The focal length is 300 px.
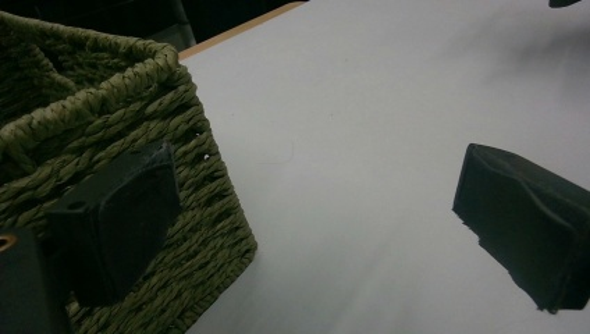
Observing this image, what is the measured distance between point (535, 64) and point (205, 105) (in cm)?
34.3

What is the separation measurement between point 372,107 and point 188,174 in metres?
0.203

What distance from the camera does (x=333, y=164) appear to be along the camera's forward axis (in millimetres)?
227

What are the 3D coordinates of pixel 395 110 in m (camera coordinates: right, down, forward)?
(0.090, -0.051, 0.271)

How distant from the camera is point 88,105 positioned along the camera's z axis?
3.41 inches

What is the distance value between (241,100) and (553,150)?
0.271 m

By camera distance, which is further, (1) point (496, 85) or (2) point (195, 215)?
(1) point (496, 85)

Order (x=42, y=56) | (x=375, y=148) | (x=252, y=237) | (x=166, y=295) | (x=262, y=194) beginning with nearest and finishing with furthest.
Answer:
(x=166, y=295) < (x=252, y=237) < (x=262, y=194) < (x=375, y=148) < (x=42, y=56)

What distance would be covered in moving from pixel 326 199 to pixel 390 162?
0.058 m

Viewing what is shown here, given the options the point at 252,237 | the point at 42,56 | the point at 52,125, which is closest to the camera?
the point at 52,125

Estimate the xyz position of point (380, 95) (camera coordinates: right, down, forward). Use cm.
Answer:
(8.4, -7.1, 29.6)

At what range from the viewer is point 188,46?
1.791m

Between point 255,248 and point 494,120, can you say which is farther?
point 494,120

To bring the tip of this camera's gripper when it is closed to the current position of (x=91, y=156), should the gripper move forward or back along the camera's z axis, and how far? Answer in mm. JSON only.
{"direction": "back", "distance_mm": 19}

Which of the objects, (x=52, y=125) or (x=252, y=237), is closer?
(x=52, y=125)

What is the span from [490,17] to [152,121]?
0.496 metres

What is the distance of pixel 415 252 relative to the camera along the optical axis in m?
0.164

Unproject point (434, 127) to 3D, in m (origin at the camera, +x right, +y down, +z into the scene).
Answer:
(0.113, -0.032, 0.245)

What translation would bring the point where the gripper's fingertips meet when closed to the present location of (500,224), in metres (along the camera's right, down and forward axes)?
(0.041, 0.012, -0.037)

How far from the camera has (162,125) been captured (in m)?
0.108

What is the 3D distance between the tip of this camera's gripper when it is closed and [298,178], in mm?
109

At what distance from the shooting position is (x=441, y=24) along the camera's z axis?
1.410 feet

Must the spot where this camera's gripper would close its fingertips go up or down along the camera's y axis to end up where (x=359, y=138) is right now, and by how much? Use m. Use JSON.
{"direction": "up", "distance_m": 0.026}

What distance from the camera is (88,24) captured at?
57.55 inches

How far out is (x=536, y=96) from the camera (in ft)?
0.852

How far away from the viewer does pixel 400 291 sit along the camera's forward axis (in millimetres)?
149

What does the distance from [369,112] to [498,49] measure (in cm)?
19.6
